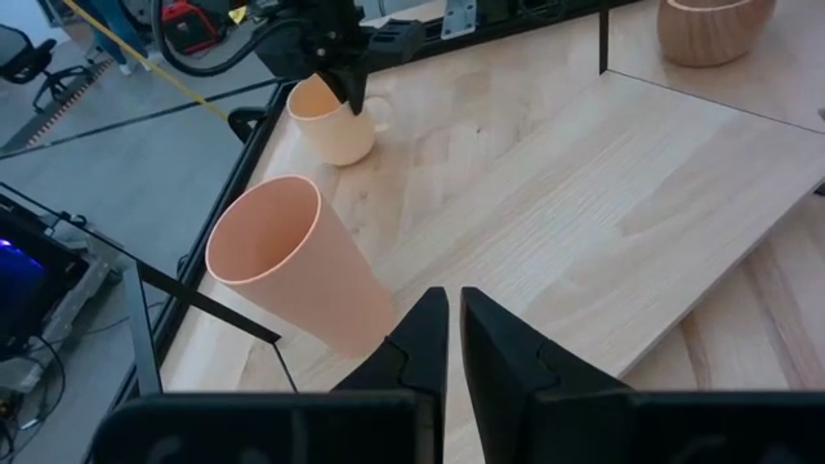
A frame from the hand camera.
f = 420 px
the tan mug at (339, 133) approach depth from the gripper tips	390 millimeters
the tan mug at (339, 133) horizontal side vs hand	left
